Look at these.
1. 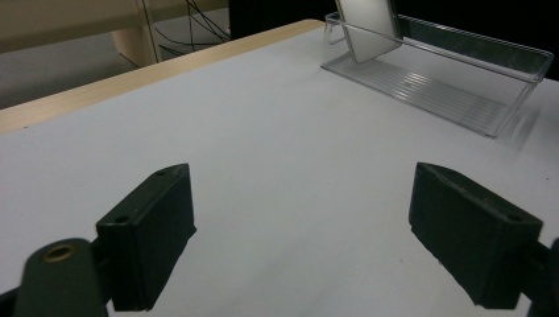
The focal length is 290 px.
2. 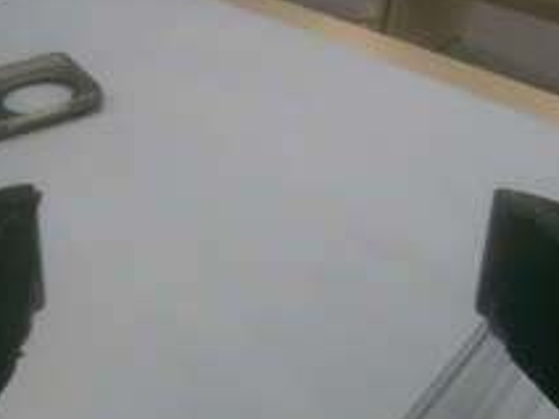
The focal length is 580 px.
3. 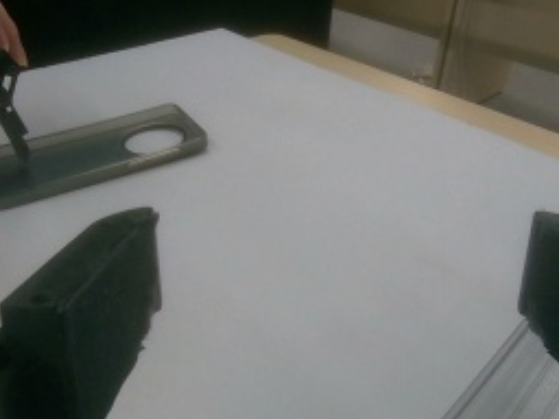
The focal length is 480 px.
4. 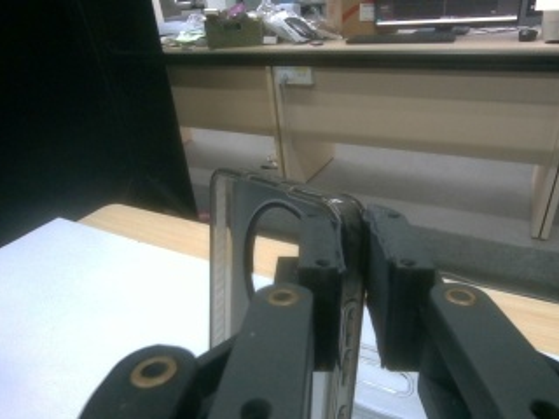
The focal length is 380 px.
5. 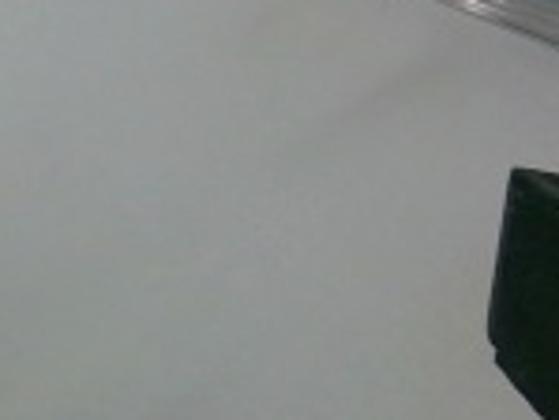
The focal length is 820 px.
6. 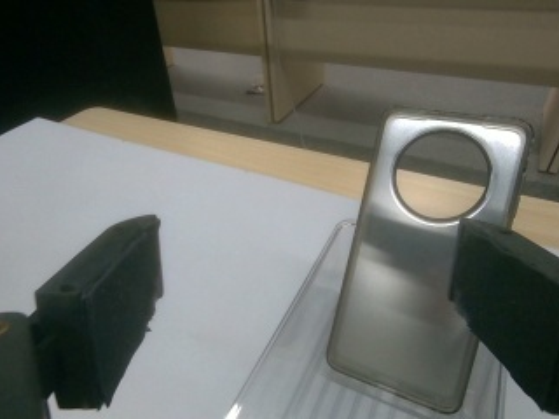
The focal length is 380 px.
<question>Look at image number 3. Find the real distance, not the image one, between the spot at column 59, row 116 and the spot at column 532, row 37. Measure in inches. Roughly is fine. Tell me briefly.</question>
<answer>The distance is about 62 in.</answer>
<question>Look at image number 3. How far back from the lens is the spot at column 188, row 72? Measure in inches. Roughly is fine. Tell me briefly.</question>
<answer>The camera is 21 in from the spot at column 188, row 72.</answer>
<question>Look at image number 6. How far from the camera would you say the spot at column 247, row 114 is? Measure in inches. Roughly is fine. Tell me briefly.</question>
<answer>It's 80 in away.</answer>
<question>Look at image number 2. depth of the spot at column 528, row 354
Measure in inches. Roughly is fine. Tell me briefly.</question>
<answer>I'd say 4 in.</answer>
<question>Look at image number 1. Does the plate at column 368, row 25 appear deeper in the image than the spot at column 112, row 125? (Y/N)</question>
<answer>Y.</answer>
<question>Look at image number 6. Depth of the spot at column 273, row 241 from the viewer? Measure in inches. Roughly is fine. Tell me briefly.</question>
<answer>About 13 in from the camera.</answer>
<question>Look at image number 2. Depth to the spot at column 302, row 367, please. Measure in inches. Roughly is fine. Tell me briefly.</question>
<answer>Close to 9 in.</answer>
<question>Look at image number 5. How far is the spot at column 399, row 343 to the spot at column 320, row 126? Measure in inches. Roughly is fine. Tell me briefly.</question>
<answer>Roughly 4 in in a straight line.</answer>
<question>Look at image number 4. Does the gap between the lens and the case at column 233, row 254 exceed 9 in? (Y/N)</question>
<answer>N.</answer>
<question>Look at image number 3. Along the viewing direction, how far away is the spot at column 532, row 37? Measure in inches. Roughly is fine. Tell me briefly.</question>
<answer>Roughly 60 in from the viewpoint.</answer>
